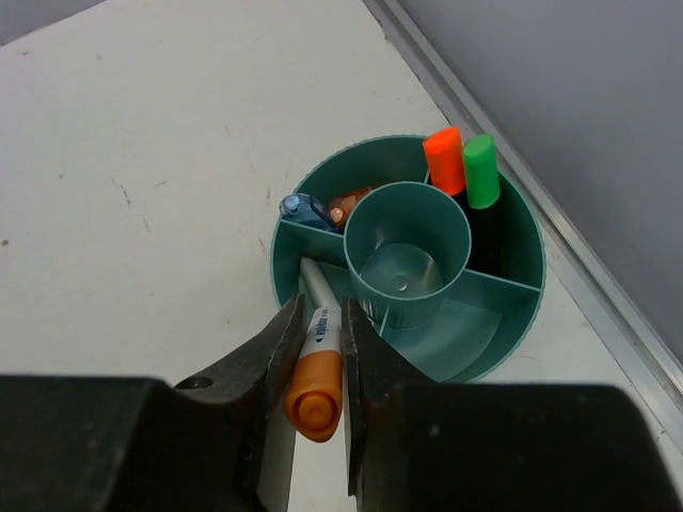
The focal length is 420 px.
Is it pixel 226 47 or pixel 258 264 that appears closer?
pixel 258 264

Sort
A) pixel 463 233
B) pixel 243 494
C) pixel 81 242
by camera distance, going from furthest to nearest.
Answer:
pixel 81 242 > pixel 463 233 > pixel 243 494

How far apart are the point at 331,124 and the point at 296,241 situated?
0.155 m

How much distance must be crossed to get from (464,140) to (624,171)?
121 mm

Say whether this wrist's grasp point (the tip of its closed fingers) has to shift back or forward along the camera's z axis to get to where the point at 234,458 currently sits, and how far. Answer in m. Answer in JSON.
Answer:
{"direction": "back", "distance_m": 0.093}

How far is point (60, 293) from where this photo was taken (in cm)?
34.1

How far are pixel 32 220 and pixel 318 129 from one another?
0.264 m

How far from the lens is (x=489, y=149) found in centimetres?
20.5

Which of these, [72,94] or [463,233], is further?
[72,94]

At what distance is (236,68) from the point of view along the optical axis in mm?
392

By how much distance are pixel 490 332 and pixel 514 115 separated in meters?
0.204

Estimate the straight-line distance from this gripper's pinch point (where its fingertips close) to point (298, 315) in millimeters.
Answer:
26

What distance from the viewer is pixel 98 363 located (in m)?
0.321

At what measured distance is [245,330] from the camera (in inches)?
12.58

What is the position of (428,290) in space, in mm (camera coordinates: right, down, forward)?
(59, 19, 286)

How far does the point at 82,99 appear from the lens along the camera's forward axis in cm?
39.7

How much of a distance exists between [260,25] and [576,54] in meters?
0.285

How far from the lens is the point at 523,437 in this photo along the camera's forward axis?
0.103ft

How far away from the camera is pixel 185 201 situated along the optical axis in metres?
0.356

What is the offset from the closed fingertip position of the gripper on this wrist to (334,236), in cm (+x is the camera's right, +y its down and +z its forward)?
(0.2, -3.1, 8.1)

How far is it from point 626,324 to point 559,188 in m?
0.122

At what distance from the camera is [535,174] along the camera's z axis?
36.2 cm

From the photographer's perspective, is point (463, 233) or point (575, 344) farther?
point (575, 344)

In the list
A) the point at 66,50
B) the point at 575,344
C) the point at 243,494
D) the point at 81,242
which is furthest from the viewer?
the point at 66,50

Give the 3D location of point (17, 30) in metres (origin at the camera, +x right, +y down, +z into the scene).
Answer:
(-0.350, -0.250, 0.447)

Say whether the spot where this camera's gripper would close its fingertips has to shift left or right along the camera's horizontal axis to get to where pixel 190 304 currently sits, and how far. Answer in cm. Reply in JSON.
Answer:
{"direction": "left", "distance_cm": 11.3}

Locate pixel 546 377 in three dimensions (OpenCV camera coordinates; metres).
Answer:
(0.144, 0.081, 0.291)
